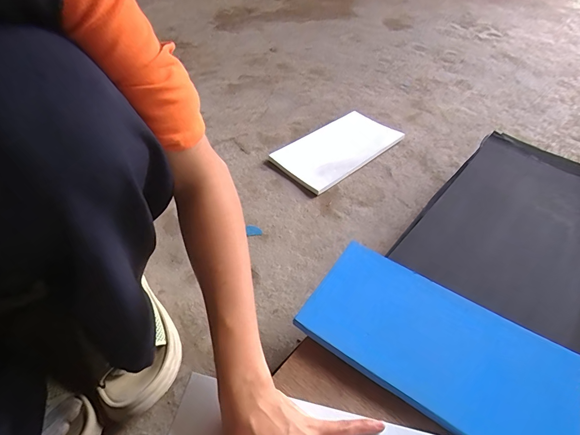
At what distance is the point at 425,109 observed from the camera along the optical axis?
2.907 ft

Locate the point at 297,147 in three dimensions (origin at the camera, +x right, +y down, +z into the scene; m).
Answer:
(0.017, -0.160, 0.760)

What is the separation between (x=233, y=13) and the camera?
146.8 cm

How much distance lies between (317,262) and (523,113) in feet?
2.457

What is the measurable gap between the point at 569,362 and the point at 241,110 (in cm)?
81.6

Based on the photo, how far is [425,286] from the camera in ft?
1.373

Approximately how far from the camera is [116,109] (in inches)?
8.18

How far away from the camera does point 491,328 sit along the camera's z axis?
0.384m

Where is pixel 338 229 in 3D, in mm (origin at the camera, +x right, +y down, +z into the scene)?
(88, 22, 603)

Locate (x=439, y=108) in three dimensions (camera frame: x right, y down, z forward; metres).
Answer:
(0.399, -0.293, 0.892)

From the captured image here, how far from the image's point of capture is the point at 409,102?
3.026ft

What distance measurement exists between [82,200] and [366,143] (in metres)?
0.645

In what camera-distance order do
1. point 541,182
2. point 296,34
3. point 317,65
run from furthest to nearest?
point 296,34, point 317,65, point 541,182

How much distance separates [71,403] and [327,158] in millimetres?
584

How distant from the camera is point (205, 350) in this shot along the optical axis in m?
0.458

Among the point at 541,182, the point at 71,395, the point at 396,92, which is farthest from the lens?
the point at 396,92

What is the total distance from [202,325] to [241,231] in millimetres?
225

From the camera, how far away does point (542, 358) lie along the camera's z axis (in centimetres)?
36.2

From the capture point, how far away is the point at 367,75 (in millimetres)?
1034

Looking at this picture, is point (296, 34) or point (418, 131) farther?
point (296, 34)

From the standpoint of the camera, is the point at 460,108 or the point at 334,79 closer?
the point at 460,108

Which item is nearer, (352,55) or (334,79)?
(334,79)

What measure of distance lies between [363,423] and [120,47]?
0.357 metres
